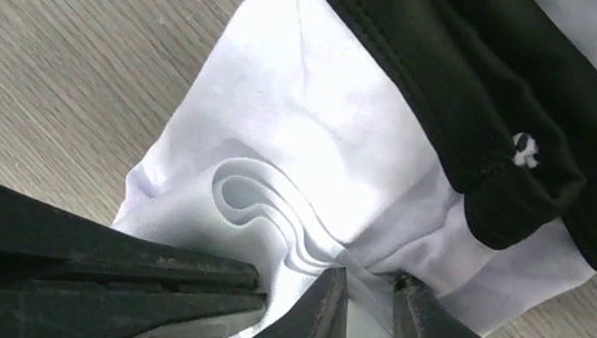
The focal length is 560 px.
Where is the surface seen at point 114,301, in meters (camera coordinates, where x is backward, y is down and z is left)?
(-0.111, 0.026, 0.035)

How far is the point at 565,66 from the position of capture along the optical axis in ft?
0.313

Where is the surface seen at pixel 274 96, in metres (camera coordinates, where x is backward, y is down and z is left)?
(-0.137, -0.017, 0.005)

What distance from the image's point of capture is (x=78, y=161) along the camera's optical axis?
0.196 metres

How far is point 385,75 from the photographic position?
11.2cm

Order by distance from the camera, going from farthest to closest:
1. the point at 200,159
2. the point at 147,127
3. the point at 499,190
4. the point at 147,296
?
the point at 147,127
the point at 200,159
the point at 147,296
the point at 499,190

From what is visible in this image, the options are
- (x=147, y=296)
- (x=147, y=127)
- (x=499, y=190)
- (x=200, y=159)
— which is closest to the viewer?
(x=499, y=190)

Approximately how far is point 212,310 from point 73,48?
98mm

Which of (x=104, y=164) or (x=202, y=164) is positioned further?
(x=104, y=164)

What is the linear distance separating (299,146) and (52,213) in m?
0.054

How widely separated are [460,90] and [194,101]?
0.079m

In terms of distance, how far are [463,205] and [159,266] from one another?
0.066 metres

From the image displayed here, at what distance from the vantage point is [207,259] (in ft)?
0.455

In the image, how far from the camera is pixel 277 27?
0.440 feet

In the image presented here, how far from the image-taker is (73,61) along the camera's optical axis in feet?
0.603

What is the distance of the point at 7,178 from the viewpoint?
215 millimetres

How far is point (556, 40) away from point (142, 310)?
9.4 cm

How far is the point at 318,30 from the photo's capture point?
0.382ft

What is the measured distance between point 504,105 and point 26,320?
8.7 centimetres

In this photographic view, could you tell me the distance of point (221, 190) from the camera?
0.488 ft

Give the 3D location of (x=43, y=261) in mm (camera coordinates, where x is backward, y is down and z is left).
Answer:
(-105, 17, 45)

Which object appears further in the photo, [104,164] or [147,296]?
[104,164]

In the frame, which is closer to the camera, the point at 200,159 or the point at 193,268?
the point at 193,268
